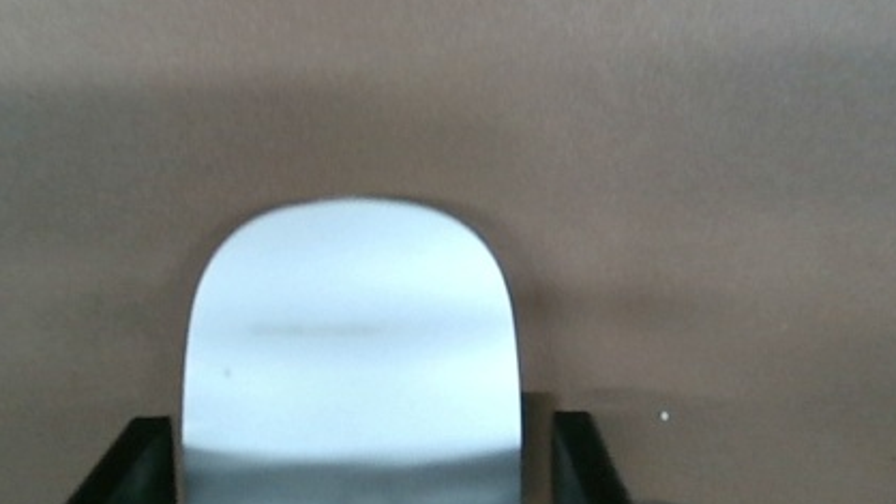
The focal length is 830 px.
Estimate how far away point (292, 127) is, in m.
0.153
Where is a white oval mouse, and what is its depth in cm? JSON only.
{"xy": [350, 402], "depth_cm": 14.2}
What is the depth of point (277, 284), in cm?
14.5
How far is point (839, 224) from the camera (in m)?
0.156
